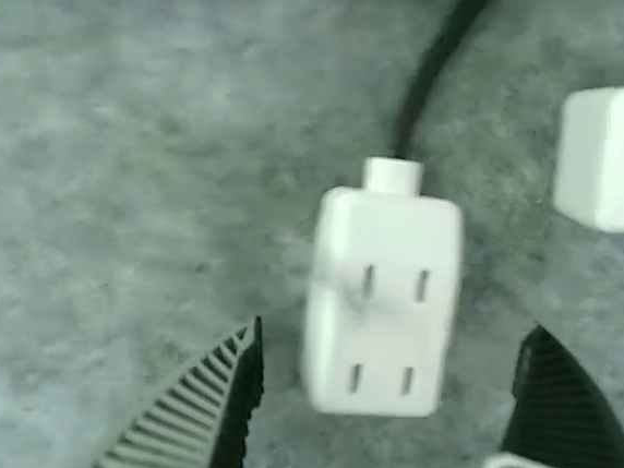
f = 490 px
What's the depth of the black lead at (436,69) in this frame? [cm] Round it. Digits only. 12
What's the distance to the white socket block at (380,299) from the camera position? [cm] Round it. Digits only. 11
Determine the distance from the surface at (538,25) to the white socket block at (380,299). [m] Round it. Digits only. 0.07
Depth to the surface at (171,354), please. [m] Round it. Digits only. 0.13
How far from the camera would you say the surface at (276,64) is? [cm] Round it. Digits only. 11
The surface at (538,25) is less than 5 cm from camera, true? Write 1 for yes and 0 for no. 0
